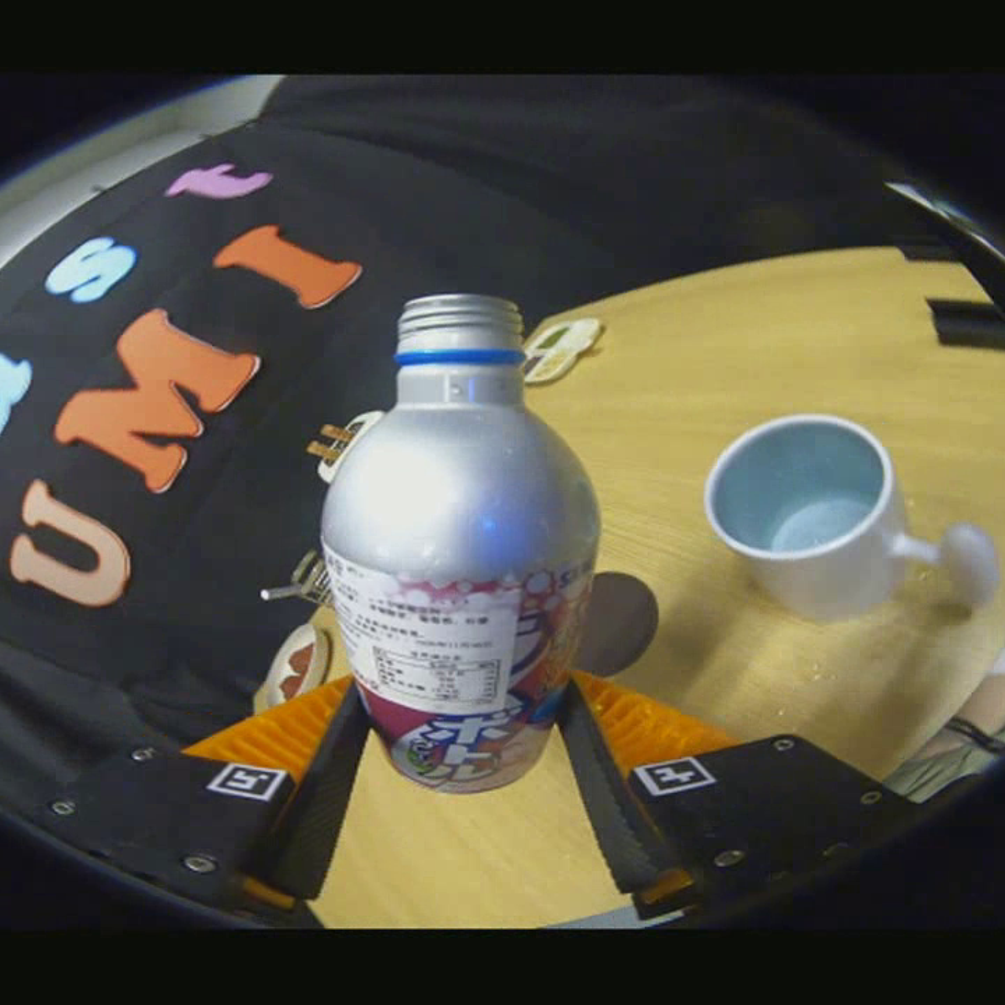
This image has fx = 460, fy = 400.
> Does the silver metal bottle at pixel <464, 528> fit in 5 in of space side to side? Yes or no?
Yes.
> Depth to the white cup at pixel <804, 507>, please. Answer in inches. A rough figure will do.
6 in.
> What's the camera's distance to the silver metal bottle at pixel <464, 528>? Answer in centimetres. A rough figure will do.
8 cm.
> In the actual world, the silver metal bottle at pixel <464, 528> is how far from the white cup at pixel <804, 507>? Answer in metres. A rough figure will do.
0.18 m.
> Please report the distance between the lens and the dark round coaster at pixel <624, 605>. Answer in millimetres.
247 mm.
